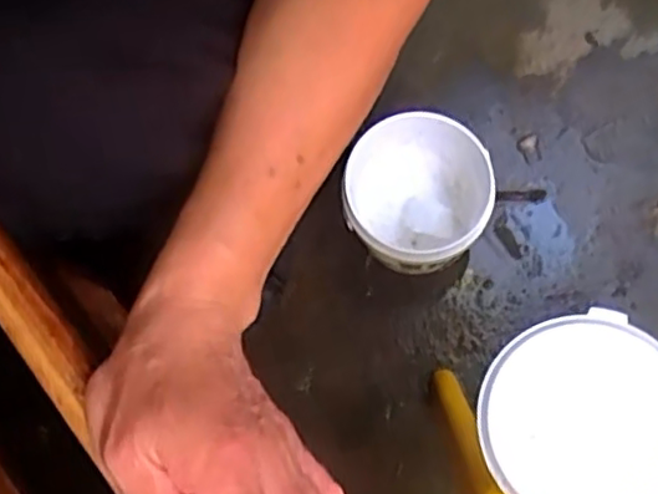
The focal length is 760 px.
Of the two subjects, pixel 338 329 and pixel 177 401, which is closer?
pixel 177 401

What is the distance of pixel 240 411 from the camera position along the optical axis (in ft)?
1.026

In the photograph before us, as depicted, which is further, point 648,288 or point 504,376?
point 648,288

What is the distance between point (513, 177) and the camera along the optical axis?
742 mm

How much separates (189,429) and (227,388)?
0.097ft

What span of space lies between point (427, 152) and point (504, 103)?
11.6 cm

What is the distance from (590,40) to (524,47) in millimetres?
70

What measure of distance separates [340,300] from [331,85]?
384mm

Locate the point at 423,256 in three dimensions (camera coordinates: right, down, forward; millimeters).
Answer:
(77, 8, 617)

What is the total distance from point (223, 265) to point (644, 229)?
0.518 metres

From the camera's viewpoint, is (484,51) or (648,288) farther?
(484,51)

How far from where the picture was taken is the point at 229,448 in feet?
0.968

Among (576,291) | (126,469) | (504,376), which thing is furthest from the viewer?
(576,291)

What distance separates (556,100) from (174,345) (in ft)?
1.828

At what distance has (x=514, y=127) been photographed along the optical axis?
2.471 feet

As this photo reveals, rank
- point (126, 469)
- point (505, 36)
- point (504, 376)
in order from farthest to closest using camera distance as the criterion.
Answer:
point (505, 36) → point (504, 376) → point (126, 469)

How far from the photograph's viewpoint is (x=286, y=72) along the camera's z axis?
357 mm

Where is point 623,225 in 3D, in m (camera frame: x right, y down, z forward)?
(0.288, -0.021, 0.718)

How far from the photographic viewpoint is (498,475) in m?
0.417

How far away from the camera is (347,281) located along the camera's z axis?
0.727 metres

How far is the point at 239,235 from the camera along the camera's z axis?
0.347 m

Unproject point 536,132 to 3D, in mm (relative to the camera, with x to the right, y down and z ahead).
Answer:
(208, -115, 747)

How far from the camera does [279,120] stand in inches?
14.02
